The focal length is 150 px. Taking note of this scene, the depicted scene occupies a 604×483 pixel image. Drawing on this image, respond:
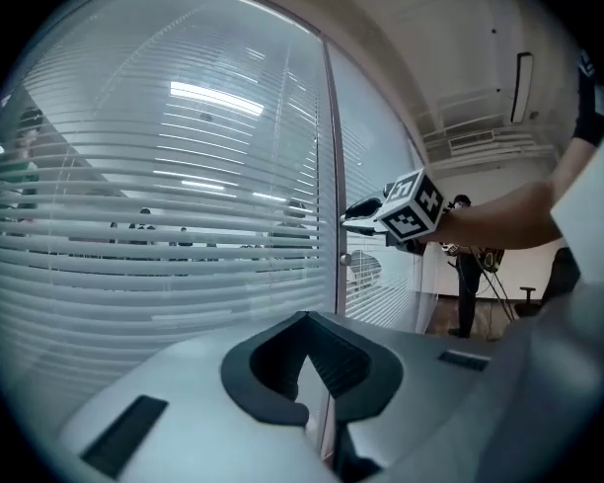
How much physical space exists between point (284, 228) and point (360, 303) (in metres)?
0.33

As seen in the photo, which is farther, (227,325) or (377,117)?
(377,117)

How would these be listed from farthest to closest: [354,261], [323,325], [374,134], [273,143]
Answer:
[374,134] > [354,261] > [273,143] > [323,325]

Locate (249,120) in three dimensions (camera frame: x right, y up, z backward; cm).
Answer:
(-10.0, 22.7, -22.8)

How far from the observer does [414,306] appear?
2.819 ft

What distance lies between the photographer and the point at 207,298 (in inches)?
7.28

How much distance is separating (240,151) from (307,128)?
194mm

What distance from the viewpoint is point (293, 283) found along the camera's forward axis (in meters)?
0.28

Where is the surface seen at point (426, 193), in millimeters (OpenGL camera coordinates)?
(168, 66, -161)

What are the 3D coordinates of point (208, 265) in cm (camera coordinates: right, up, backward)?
(-13.2, -3.3, -19.0)

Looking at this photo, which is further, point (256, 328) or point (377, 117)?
point (377, 117)

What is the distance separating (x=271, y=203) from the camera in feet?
0.84

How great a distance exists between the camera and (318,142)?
33.3 cm

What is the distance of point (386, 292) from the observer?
1.767 ft

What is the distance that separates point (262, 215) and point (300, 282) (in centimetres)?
14.6

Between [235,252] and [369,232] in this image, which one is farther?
[369,232]

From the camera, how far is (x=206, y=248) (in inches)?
7.48

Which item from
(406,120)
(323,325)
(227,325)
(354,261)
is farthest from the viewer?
(406,120)

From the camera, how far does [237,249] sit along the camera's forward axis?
0.713 ft

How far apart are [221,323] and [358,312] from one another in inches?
14.71

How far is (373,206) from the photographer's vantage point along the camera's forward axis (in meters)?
0.30

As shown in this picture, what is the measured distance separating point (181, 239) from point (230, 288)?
9.9 cm

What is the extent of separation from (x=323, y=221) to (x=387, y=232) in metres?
0.14
